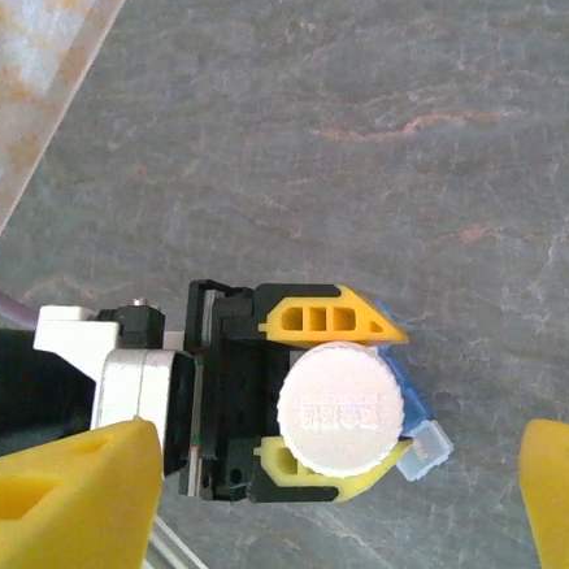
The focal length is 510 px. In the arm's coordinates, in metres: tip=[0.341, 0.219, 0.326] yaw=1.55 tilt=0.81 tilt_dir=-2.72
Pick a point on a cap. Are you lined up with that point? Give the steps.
Cap: at (341, 408)
Where the gripper would land if it went straight down: (514, 403)
Gap right in the picture ≈ -0.028 m
Gap up in the picture ≈ 0.004 m
Picture right, in the arm's axes = (cos(yaw), sin(yaw)) = (cos(1.55), sin(1.55)) = (0.021, 1.000)
Picture up, in the arm's axes = (-sin(yaw), cos(yaw)) = (-1.000, 0.021)
Move = gap right × picture right + gap up × picture up = -0.028 × (0.021, 1.000) + 0.004 × (-1.000, 0.021) = (-0.005, -0.028) m
New position = tip + move = (0.341, 0.219) + (-0.005, -0.028) = (0.336, 0.191) m
Distance to move = √((-0.005)² + (-0.028)²) = 0.028 m
Lined up (within 0.02 m)? 0.028 ≥ 0.02, so no
